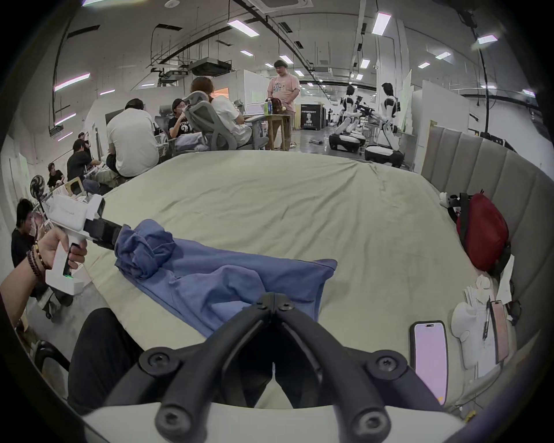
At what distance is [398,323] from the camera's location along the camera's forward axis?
0.18 m

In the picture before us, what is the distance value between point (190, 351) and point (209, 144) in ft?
5.31

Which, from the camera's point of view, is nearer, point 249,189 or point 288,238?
point 288,238

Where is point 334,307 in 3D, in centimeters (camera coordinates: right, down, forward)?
(8.8, 13.1, 21.9)

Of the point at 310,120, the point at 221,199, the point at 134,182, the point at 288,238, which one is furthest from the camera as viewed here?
the point at 310,120

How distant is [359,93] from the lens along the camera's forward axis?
14.620ft

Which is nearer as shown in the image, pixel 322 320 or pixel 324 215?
pixel 322 320

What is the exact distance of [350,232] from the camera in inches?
14.27

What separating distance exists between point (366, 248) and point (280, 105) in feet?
7.44

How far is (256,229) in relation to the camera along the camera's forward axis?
378 mm

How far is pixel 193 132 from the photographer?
72.52 inches

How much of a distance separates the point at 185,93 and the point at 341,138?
22.426 ft

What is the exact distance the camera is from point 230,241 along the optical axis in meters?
0.34

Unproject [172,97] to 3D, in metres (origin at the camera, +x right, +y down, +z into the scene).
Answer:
(-4.345, -5.125, 4.577)

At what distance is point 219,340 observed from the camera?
0.186ft

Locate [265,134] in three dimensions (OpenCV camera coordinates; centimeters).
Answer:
(-14.3, -105.6, 180.3)

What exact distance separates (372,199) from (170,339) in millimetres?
627

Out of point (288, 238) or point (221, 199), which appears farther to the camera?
point (221, 199)

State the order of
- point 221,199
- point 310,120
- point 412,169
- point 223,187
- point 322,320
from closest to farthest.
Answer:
1. point 322,320
2. point 221,199
3. point 223,187
4. point 412,169
5. point 310,120

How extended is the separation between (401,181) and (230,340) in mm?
894

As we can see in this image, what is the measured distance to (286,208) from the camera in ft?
1.47

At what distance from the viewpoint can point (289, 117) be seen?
214.8 centimetres

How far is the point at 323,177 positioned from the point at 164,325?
68.3 centimetres
